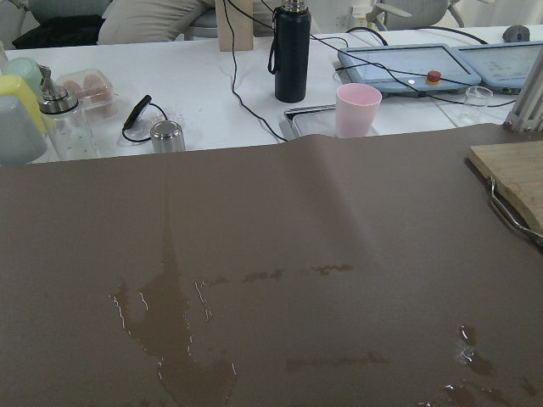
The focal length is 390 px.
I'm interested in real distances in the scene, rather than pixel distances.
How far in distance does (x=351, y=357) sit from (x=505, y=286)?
189 mm

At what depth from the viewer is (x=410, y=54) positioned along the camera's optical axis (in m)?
1.005

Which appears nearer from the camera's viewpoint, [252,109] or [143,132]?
[143,132]

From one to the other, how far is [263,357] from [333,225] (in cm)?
18.1

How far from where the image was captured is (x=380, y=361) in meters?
0.350

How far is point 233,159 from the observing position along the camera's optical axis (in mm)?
559

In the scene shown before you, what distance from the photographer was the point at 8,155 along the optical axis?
570 millimetres

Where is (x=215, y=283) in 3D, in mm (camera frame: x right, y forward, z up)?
(-59, 408, -81)

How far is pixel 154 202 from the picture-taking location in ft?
1.621

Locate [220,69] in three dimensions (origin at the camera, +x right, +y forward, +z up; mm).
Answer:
(-131, 1000, 344)

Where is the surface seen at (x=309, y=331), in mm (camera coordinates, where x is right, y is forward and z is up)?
(35, 370, -119)

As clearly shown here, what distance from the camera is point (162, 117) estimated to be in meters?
0.824

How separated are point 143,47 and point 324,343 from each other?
3.329 feet

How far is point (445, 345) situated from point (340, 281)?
112mm

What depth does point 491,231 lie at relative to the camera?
46.6 cm

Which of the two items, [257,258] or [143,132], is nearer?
[257,258]

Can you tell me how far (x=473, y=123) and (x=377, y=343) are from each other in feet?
2.120

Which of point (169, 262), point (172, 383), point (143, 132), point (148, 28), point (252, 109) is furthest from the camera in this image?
point (148, 28)

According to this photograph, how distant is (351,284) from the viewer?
409 millimetres

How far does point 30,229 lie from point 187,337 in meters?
0.242

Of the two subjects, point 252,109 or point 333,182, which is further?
point 252,109

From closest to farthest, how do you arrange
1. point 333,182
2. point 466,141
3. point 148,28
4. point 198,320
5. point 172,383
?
point 172,383
point 198,320
point 333,182
point 466,141
point 148,28

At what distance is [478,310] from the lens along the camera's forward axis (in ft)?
1.275
